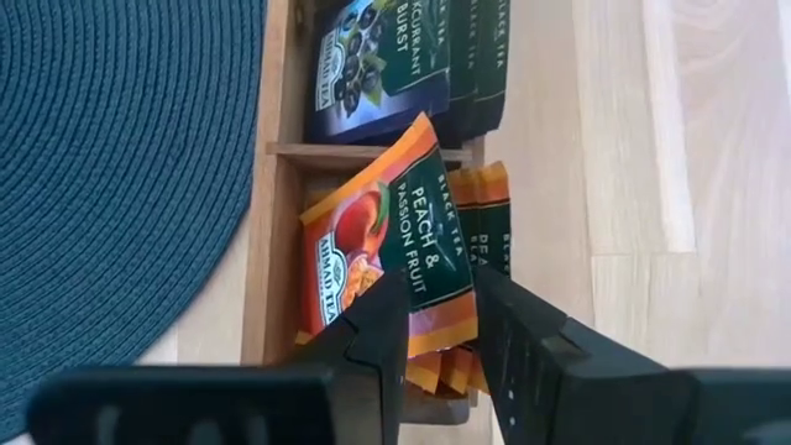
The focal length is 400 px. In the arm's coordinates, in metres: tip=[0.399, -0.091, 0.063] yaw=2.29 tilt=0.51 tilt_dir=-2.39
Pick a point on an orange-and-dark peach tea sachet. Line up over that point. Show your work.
Orange-and-dark peach tea sachet: pixel (389, 235)
Going straight down, the gripper lands at: (433, 288)
Offset right in the picture ≈ -0.012 m
Offset up in the picture ≈ 0.015 m
Picture right, in the arm's axes = (cos(yaw), sin(yaw)) = (cos(2.29), sin(2.29)) = (-0.659, 0.752)
Picture up, in the arm's axes = (-sin(yaw), cos(yaw)) = (-0.752, -0.659)
Move = offset right × picture right + offset up × picture up = -0.012 × (-0.659, 0.752) + 0.015 × (-0.752, -0.659) = (-0.003, -0.019) m
Target = tip + move = (0.399, -0.091) + (-0.003, -0.019) = (0.396, -0.110) m
Distance to move = √((-0.003)² + (-0.019)²) = 0.019 m
Already lined up (within 0.02 m)? 0.019 < 0.02, so yes
